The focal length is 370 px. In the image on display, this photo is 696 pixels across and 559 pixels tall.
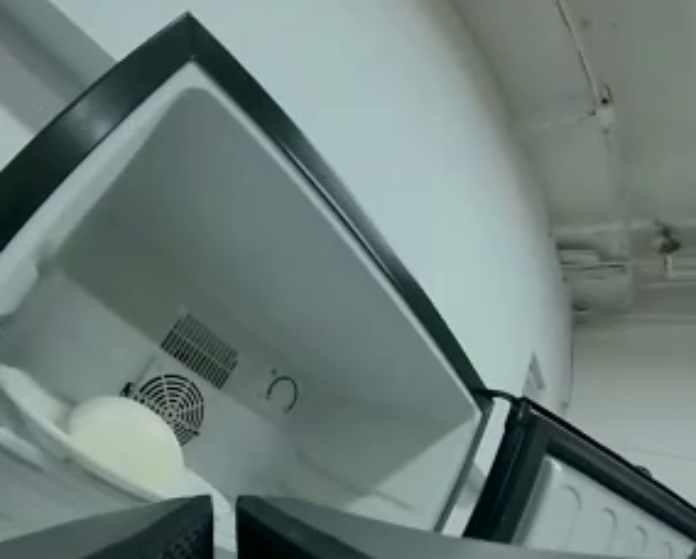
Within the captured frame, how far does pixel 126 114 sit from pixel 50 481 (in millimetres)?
317

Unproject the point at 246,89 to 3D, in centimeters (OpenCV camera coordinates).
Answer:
(-4.7, -9.7, 17.2)

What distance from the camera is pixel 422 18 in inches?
51.83

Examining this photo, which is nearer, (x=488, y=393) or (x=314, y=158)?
(x=314, y=158)

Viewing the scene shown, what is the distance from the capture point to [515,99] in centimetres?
177.7

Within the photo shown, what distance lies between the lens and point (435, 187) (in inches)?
49.14

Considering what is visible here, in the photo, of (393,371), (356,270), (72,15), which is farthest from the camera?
(72,15)

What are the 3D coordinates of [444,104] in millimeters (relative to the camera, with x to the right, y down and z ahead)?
(373, -635, 1343)

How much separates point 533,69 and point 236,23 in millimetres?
1477

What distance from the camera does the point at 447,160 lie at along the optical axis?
1318 mm

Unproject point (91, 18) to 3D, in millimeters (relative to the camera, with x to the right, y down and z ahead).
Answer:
(-419, -489, 484)

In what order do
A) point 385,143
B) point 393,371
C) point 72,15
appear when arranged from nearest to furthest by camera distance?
point 393,371 → point 72,15 → point 385,143

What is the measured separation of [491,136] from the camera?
1.63 metres

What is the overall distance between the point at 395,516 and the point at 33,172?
0.36 metres

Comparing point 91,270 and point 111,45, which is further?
point 111,45

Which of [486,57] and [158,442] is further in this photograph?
[486,57]

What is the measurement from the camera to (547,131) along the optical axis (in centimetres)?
179.9

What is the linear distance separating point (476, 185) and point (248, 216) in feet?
4.62

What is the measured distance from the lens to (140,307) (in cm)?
30.1

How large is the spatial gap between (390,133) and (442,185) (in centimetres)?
29.1

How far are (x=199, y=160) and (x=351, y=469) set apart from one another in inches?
12.75

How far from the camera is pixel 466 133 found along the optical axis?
1.45m

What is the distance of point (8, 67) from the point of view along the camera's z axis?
17.71 inches
